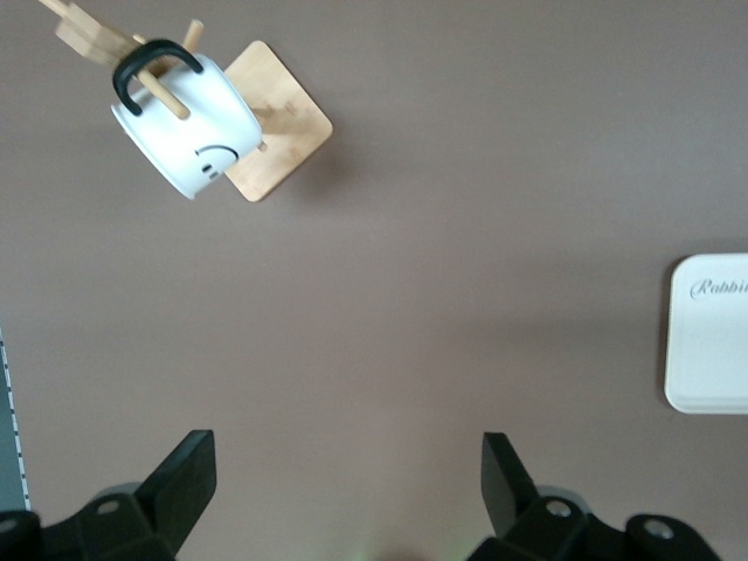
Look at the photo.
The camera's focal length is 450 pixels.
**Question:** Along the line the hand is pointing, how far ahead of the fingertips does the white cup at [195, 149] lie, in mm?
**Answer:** Roughly 212 millimetres.

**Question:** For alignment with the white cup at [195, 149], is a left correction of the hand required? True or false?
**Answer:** true

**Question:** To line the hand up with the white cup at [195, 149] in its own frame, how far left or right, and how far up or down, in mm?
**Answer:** Left 136 millimetres, up 154 millimetres.

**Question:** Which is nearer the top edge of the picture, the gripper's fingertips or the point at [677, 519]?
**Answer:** The gripper's fingertips.

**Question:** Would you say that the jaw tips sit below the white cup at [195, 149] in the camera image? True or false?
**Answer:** True.

